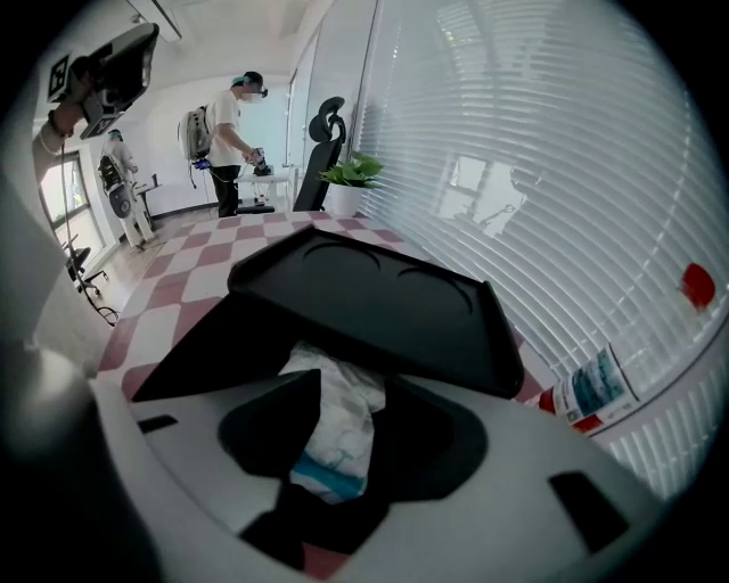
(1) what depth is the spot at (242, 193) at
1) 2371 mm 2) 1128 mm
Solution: 1
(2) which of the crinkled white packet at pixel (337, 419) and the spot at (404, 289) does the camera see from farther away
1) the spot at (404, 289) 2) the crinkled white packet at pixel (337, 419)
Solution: 1
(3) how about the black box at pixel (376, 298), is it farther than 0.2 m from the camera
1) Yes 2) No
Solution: 2
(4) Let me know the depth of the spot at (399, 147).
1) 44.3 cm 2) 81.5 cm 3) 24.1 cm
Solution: 1
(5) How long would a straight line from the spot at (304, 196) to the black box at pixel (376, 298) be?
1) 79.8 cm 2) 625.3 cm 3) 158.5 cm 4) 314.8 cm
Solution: 1
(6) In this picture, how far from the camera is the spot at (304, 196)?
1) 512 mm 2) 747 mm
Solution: 2
